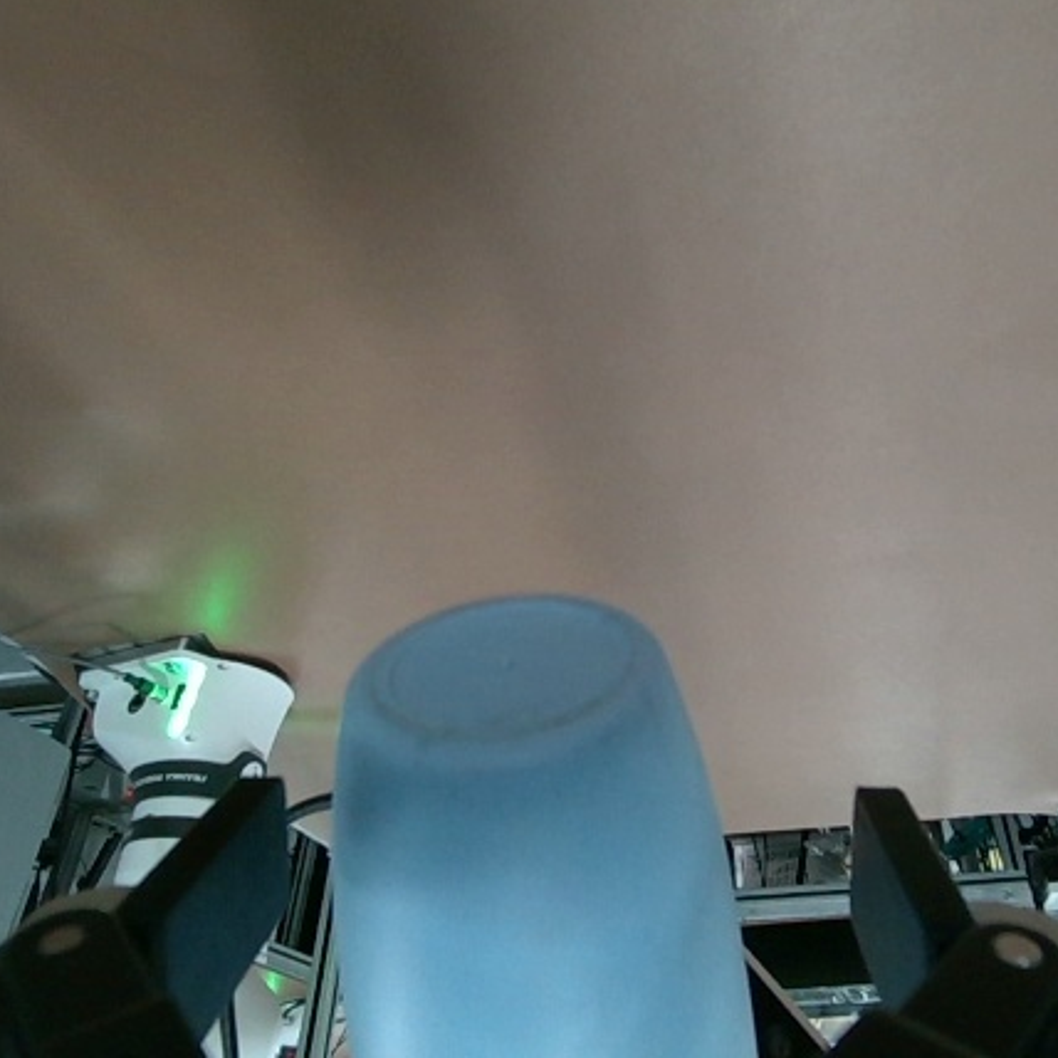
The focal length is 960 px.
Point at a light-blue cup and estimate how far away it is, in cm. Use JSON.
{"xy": [532, 861], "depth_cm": 15.8}
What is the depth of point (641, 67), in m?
0.471
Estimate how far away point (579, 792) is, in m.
0.164
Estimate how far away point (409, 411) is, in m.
0.672
